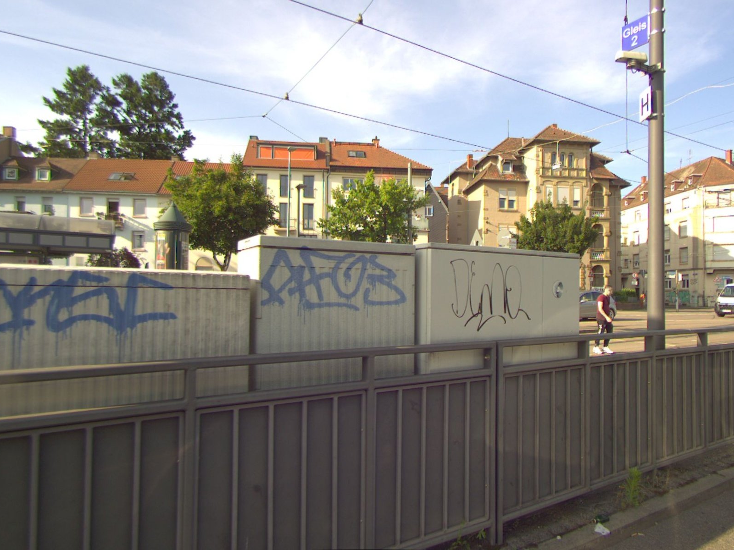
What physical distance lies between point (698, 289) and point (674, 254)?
5680mm

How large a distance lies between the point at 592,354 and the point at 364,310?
1000 centimetres

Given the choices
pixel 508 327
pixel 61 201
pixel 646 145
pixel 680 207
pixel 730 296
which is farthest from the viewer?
pixel 680 207

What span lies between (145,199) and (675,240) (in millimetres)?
63547

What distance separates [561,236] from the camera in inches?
1359

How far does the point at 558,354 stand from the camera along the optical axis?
34.4 ft

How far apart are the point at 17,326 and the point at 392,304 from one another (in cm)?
1208

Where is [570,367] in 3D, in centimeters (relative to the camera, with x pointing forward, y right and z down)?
(869, 393, 173)

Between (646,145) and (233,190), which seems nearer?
(646,145)

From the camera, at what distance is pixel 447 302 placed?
215cm

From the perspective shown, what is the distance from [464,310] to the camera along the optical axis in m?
2.22

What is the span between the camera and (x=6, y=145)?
4494 centimetres

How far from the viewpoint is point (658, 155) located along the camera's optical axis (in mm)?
3275

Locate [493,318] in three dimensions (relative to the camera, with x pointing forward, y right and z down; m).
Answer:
(2.33, 0.65, 0.22)

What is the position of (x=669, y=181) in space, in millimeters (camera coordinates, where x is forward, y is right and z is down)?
(61984, 41658, -12423)

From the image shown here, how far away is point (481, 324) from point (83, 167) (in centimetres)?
5084

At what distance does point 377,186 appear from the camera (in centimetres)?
3181

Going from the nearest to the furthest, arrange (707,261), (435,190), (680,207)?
(707,261) < (680,207) < (435,190)

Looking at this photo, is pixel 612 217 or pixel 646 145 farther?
pixel 612 217

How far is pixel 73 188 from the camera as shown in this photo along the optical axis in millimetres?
41491

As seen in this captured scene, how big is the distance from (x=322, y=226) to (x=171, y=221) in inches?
600

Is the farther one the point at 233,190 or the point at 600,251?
the point at 600,251

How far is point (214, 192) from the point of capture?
99.9 feet
